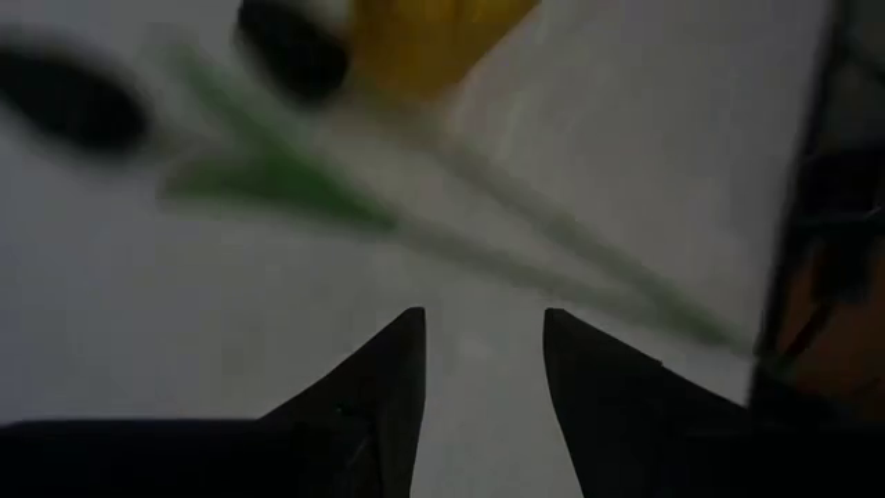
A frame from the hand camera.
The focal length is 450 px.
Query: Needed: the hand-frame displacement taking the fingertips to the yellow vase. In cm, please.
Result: left by 1.9, up by 7.3 and forward by 7.4
